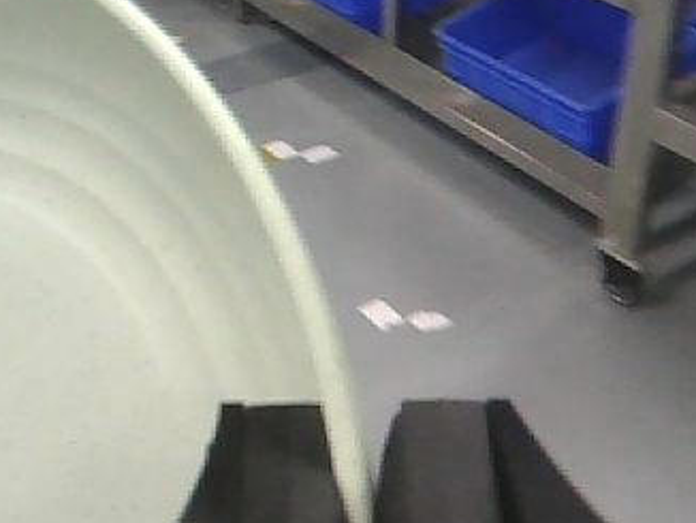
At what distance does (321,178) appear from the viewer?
209.3 centimetres

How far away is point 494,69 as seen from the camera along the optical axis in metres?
1.900

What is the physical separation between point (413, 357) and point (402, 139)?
631 millimetres

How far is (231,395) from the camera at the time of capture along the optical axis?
0.161m

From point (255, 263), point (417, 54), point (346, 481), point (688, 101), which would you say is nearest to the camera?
point (346, 481)

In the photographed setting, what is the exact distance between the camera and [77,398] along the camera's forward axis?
0.177m

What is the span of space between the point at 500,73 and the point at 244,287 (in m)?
1.791

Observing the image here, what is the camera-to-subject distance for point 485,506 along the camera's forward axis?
0.325 feet

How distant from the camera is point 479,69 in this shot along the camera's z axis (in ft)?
6.369

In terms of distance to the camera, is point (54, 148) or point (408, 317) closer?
point (54, 148)

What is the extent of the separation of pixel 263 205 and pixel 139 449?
61mm

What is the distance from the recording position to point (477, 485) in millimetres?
102

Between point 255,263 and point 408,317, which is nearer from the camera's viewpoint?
point 255,263

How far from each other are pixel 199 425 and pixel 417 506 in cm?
7.5

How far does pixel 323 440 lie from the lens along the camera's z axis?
4.29 inches

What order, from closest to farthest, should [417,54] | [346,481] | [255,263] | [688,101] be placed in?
[346,481], [255,263], [688,101], [417,54]

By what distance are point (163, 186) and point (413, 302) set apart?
5.259ft

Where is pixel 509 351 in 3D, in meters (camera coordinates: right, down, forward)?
(0.249, 0.138, 1.634)

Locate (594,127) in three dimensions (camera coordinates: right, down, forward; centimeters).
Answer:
(41.5, -22.7, 175.4)

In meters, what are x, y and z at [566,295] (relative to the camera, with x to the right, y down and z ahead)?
(0.358, 0.056, 1.728)

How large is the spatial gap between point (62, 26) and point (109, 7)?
1.5cm

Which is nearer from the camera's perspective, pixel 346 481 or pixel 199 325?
pixel 346 481

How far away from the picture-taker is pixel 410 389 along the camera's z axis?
164.1cm
